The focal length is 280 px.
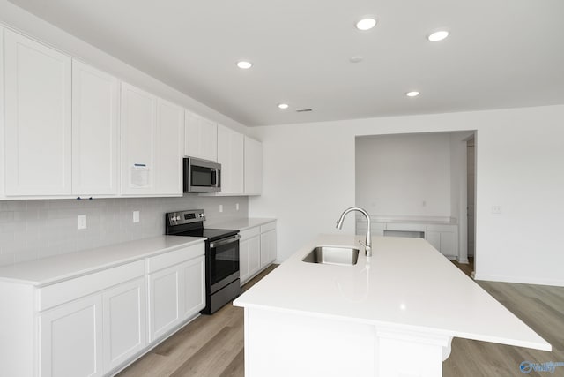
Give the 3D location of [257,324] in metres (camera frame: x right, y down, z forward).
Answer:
(-0.12, 0.69, 1.44)

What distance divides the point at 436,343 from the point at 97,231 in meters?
2.55

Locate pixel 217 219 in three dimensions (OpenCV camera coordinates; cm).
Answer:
(-99, 47, 429)

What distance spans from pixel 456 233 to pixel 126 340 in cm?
548

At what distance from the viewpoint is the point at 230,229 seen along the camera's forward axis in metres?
3.69

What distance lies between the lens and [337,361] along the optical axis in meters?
1.33

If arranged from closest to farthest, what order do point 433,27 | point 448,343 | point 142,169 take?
point 448,343
point 433,27
point 142,169

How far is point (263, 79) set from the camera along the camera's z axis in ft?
10.2

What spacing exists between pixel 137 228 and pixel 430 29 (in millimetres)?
3097

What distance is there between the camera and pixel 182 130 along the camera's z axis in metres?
3.04

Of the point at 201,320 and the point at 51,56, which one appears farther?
the point at 201,320

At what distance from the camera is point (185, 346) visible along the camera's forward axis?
2.47 metres

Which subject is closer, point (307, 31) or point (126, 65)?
point (307, 31)

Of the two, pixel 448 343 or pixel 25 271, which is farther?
pixel 25 271

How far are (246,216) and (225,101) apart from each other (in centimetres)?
227

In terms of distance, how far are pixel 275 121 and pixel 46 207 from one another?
3601mm

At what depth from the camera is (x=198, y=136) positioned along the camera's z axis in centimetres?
333

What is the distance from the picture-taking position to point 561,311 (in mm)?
3188

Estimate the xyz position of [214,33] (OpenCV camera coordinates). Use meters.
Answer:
(-0.52, -1.20, 2.17)

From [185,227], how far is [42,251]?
4.97 feet

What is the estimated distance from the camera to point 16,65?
1607 millimetres

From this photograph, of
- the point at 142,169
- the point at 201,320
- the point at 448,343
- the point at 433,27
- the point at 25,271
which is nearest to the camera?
the point at 448,343

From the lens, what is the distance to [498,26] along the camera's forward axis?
2.09 meters
